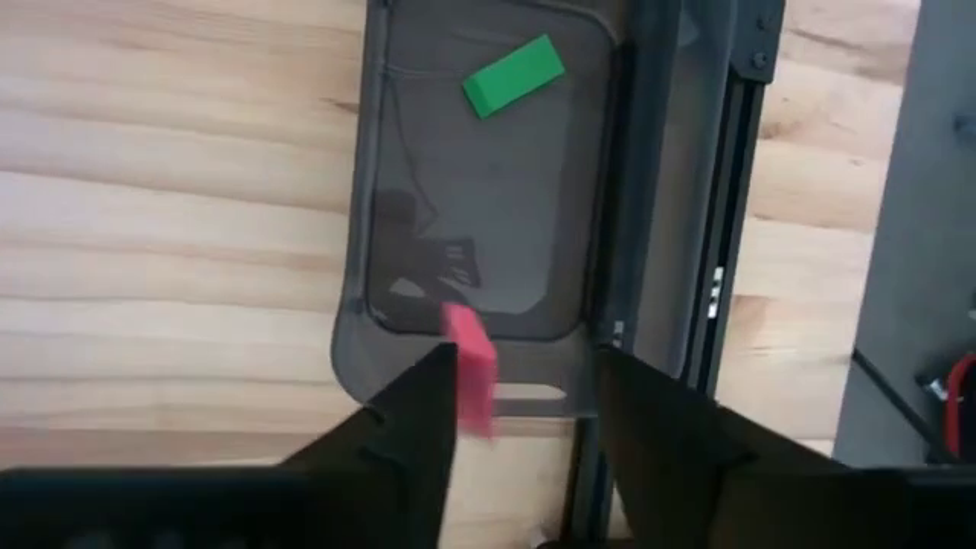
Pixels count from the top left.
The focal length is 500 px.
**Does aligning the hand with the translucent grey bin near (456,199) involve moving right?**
Nope

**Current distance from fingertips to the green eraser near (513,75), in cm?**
That's about 18.1 centimetres.

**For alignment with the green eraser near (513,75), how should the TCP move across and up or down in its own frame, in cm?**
Move the gripper 0.4 centimetres to the right and 6.4 centimetres up.

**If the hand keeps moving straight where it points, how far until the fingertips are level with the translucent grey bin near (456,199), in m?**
0.151 metres ahead.

